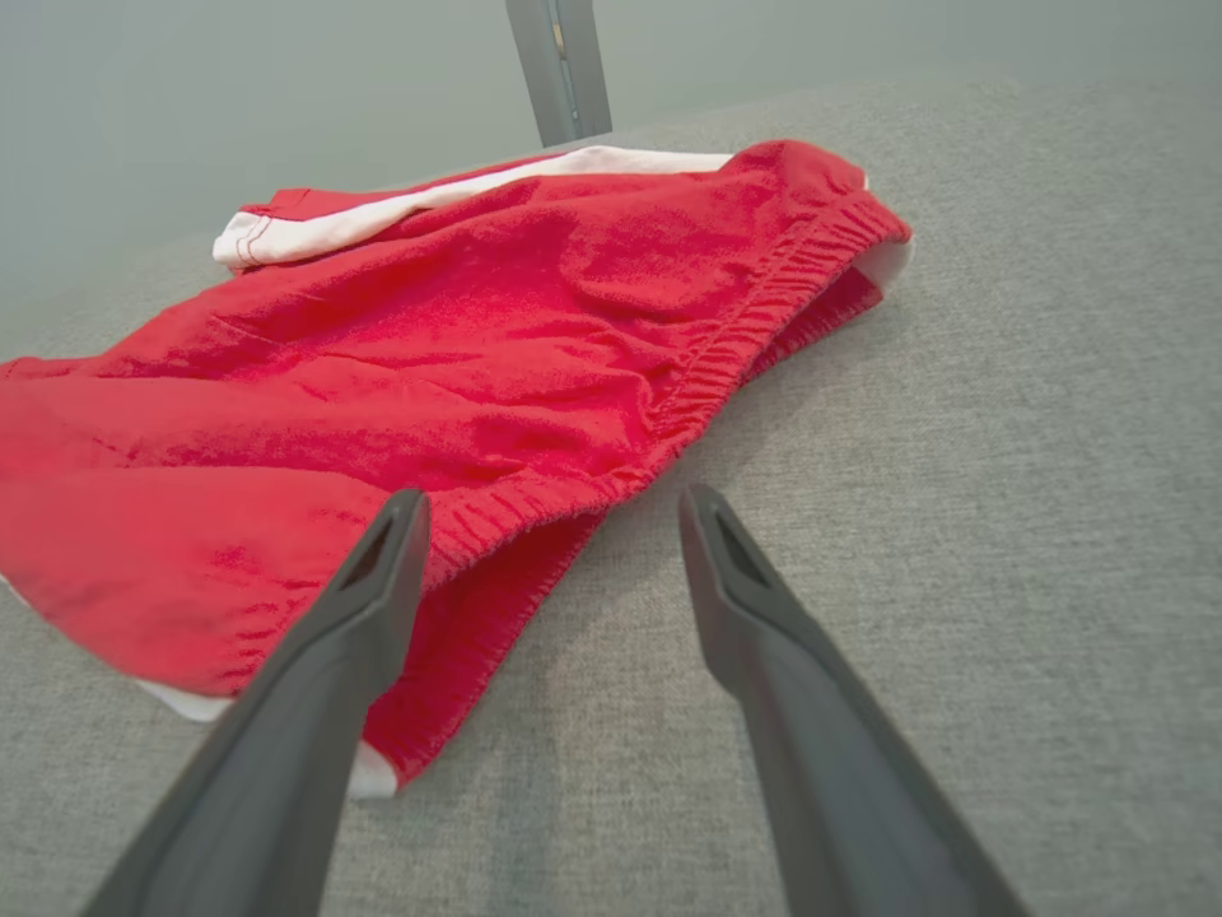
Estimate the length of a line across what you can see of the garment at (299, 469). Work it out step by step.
Actual size ≈ 24.4 cm
Edge pixels: (109, 665), (612, 147)
Apparent size = sqrt((612 - 109)^2 + (665 - 147)^2) = 722 px
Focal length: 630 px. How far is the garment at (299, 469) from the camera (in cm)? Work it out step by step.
Depth = focal length * actual size / apparent size = 630 * 24.4 / 722 = 21.3 cm
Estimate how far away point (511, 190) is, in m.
0.237
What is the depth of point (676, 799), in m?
0.120
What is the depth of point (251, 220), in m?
0.298
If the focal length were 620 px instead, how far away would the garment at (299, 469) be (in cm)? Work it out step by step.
Depth = focal length * actual size / apparent size = 620 * 24.4 / 722 = 21.0 cm
